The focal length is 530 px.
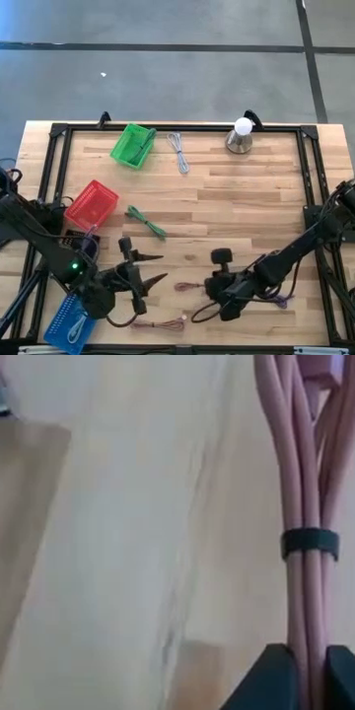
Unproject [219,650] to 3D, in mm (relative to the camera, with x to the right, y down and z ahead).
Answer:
(12, 34, 149)

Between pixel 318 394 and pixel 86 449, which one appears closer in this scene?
pixel 318 394

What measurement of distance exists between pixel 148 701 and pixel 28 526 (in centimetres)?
6.1

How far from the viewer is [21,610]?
0.152 metres

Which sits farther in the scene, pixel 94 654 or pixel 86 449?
pixel 86 449

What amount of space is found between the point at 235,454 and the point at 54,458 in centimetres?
5.6

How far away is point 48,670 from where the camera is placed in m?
0.147

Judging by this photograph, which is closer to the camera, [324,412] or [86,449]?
[324,412]

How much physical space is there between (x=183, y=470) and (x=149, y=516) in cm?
1.9

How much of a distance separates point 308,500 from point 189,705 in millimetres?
74

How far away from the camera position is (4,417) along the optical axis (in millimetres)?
163

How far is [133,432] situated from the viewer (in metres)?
0.172

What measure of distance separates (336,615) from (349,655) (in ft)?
0.199

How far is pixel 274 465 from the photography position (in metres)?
0.170

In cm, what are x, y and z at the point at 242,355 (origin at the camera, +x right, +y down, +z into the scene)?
(2.3, -6.1, 18.4)

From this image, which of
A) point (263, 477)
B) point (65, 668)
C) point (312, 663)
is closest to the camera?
point (312, 663)

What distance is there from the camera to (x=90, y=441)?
171 mm

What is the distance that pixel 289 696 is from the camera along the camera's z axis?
0.252 feet

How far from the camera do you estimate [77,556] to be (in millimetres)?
158

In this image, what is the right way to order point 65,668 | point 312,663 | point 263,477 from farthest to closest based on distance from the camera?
point 263,477, point 65,668, point 312,663

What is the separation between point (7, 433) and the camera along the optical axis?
0.560 feet

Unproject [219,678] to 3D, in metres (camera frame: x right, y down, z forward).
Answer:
(0.012, 0.041, 0.146)

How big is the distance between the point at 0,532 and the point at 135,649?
0.051 metres
